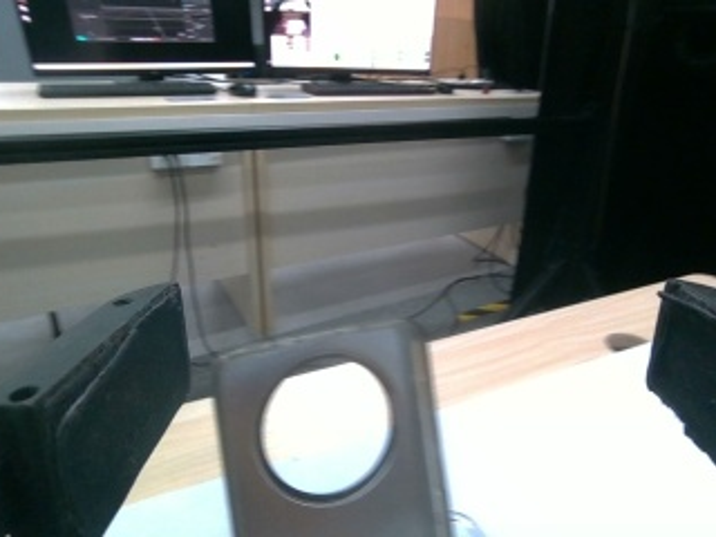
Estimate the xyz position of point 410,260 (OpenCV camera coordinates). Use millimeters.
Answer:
(243, -36, 2235)

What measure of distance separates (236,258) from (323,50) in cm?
78.1

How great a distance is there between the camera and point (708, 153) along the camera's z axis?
49.78 inches

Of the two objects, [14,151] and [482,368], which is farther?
[14,151]

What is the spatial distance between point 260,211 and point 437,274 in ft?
3.159

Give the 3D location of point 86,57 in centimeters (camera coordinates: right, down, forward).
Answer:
(-75.4, -58.7, 135.6)

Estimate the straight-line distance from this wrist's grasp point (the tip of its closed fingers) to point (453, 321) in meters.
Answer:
1.762

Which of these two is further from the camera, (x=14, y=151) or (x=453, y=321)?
(x=453, y=321)

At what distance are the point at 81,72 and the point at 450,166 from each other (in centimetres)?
117.2

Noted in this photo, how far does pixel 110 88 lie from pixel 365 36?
855mm

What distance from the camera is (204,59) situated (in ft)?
4.903

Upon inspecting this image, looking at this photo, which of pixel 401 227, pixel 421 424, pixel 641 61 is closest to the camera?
pixel 421 424

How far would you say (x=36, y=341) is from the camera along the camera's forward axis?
62.88 inches

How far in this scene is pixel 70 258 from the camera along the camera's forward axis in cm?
120.9

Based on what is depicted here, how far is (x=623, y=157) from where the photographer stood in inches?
54.41

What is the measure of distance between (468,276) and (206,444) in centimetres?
192.6

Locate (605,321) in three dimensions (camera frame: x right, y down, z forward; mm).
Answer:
(265, 56, 511)

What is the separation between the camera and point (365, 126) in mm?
1035

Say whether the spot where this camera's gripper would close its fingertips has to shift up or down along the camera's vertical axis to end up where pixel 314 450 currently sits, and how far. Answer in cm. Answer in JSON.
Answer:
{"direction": "down", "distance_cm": 11.1}

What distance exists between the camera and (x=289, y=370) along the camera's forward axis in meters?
0.163

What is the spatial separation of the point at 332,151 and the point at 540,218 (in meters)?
0.658

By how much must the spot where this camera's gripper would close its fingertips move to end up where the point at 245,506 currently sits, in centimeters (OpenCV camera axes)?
(-5.0, 7.1, 4.8)

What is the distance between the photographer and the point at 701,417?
7.9 centimetres

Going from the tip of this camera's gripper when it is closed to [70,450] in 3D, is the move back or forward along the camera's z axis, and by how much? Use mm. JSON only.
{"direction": "back", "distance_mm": 53}

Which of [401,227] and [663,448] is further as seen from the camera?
[401,227]

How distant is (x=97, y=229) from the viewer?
121.3cm

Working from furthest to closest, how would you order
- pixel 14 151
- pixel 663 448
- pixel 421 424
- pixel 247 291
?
pixel 247 291
pixel 14 151
pixel 663 448
pixel 421 424
